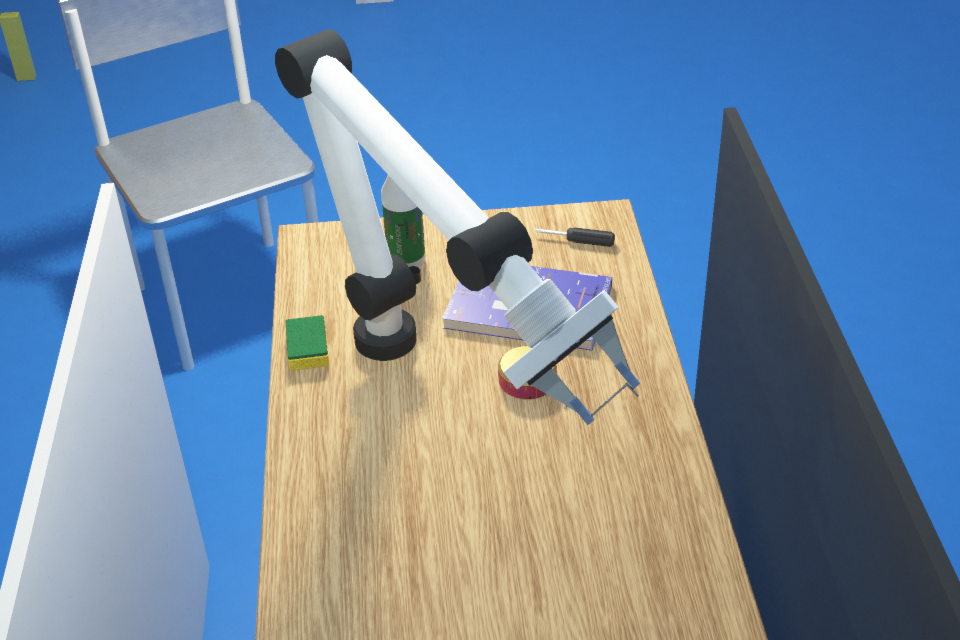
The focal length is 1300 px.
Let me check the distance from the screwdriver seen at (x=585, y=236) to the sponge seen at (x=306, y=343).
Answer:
Approximately 0.51 meters.
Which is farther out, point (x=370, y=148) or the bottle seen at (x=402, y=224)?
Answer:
That would be the bottle seen at (x=402, y=224).
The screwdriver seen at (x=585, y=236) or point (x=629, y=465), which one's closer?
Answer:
Point (x=629, y=465), it seems.
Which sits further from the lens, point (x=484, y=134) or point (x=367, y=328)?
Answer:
Point (x=484, y=134) sits farther back.
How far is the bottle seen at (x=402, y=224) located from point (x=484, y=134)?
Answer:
I'd say 2.09 meters.
